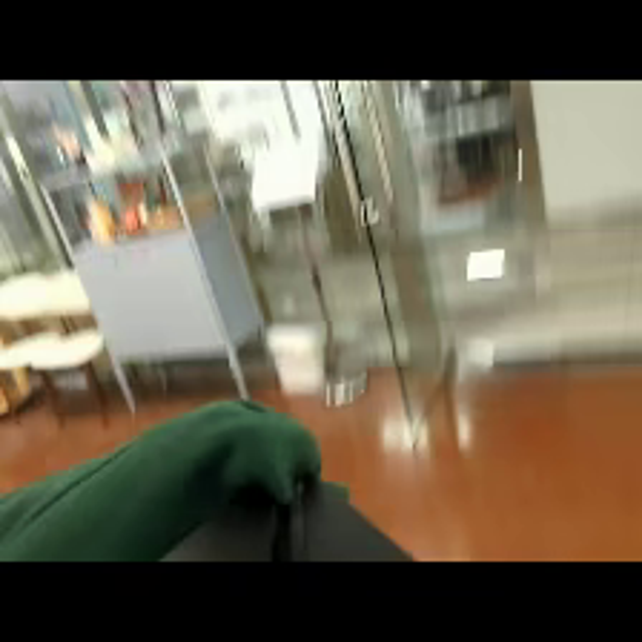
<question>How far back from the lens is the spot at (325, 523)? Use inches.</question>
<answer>6.0 inches</answer>
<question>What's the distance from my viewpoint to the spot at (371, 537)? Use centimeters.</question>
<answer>14.6 centimeters</answer>
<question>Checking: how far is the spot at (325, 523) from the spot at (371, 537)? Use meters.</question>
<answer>0.011 meters</answer>
